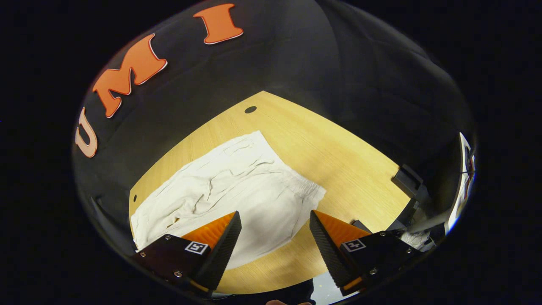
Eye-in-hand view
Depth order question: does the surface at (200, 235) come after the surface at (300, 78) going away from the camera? no
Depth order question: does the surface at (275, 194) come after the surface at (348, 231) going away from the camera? yes
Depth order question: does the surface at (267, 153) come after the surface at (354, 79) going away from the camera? no
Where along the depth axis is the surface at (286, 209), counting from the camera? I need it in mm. about 244mm
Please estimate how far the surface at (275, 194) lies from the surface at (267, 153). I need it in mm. about 129mm
